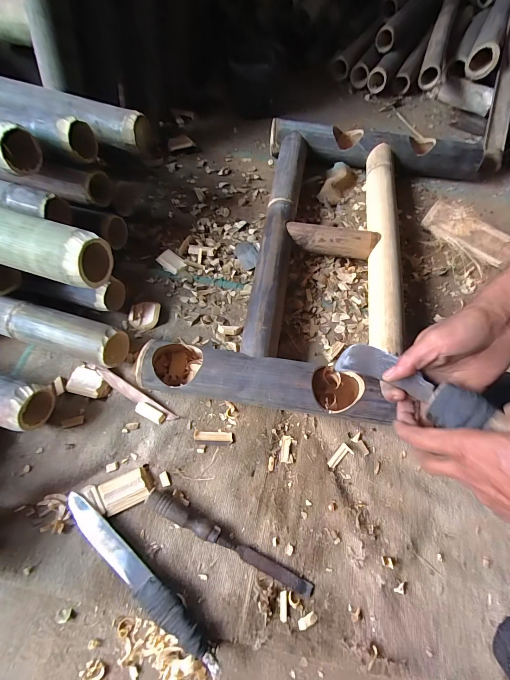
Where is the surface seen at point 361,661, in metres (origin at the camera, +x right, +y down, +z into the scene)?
(0.125, 0.377, 0.329)

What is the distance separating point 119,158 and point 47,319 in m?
0.47

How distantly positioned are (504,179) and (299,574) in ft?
3.21

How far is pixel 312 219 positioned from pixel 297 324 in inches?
10.94

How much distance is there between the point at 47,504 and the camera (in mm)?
411

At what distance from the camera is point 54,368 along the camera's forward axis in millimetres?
512

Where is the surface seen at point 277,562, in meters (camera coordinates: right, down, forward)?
(0.031, 0.296, 0.383)

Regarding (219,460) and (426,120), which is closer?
(219,460)

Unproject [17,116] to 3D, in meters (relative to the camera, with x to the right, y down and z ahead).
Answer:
(-0.374, -0.351, 0.511)

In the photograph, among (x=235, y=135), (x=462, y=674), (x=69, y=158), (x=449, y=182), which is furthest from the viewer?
(x=235, y=135)

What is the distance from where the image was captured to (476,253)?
615 millimetres

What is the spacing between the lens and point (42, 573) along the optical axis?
0.38 metres

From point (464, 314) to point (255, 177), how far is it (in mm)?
613

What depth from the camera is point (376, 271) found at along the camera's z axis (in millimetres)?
566

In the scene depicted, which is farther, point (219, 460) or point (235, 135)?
point (235, 135)

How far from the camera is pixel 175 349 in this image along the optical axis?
48.6 centimetres

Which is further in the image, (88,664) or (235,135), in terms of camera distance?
(235,135)

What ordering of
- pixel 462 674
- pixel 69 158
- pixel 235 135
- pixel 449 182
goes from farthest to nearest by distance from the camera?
pixel 235 135
pixel 449 182
pixel 69 158
pixel 462 674

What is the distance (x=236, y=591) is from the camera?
0.37m

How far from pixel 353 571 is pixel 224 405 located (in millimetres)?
289

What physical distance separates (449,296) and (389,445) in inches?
13.43

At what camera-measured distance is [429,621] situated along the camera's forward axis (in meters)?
0.35

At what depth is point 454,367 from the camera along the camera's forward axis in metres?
0.32
